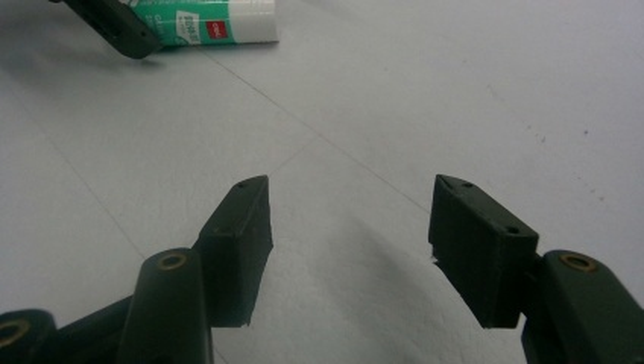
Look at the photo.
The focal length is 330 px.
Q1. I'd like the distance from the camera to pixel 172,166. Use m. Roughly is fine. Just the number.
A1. 0.15

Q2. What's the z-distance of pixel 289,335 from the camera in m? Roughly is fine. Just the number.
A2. 0.12

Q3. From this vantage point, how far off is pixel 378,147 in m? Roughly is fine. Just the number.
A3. 0.16

